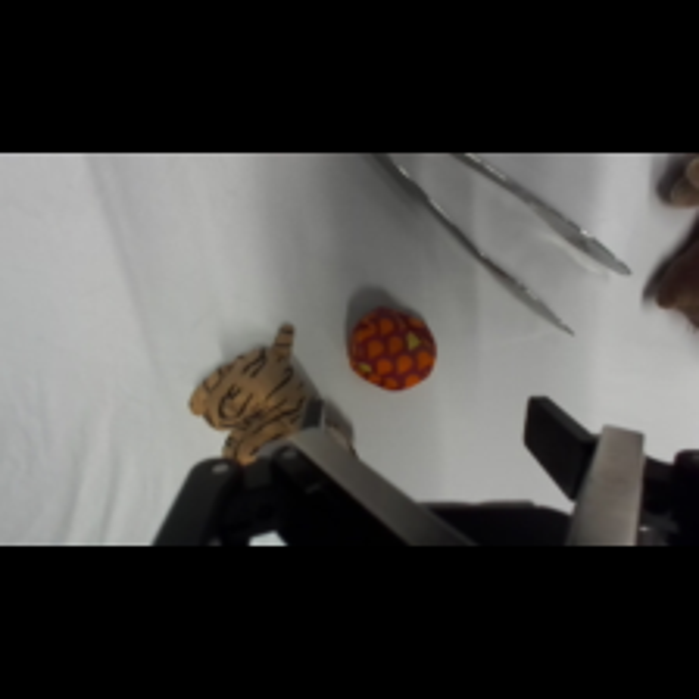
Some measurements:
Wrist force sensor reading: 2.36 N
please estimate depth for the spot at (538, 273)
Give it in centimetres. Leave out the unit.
29
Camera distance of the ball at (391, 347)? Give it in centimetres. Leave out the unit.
27
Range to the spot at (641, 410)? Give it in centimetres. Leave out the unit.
33
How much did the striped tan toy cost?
The photo can't show what the toy cost, so I can't tell.
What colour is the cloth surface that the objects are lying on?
The cloth surface is white.
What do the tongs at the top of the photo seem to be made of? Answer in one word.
Metal
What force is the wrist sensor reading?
2.36 N
